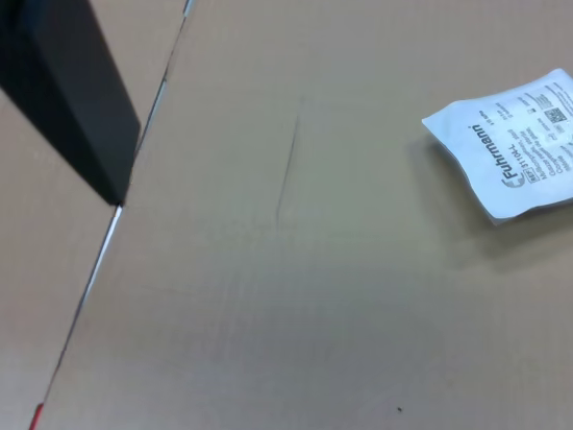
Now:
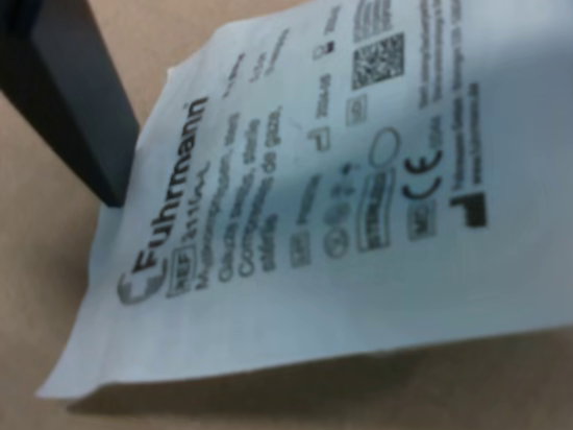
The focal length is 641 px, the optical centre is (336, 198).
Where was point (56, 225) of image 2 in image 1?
[430, 192]
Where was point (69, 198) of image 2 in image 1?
[426, 182]
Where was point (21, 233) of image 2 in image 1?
[420, 198]
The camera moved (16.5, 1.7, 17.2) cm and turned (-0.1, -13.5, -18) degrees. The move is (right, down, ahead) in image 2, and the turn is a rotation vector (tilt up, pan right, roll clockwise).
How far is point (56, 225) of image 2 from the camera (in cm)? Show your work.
Same point in image 1: (430, 192)
Lens distortion: small
With the camera's turn undone = (430, 192) rotated by (0.1, 13.5, 18) degrees = (587, 246)
Disparity in x = 587 - 56 = 531 px
Pixels from centre = 587 - 336 = 251 px
Depth = (focal length * move right - pixels from centre * move ahead) / disparity = (641 * 16.5 - 251 * 17.2) / 531 = (10576.5 - 4317.2) / 531 = 6259.3 / 531 = 11.8 cm
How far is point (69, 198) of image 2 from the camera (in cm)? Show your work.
Same point in image 1: (426, 182)
Lens distortion: small
With the camera's turn undone = (426, 182) rotated by (0.1, 13.5, 18) degrees = (587, 235)
Disparity in x = 587 - 69 = 518 px
Pixels from centre = 587 - 336 = 251 px
Depth = (focal length * move right - pixels from centre * move ahead) / disparity = (641 * 16.5 - 251 * 17.2) / 518 = (10576.5 - 4317.2) / 518 = 6259.3 / 518 = 12.1 cm
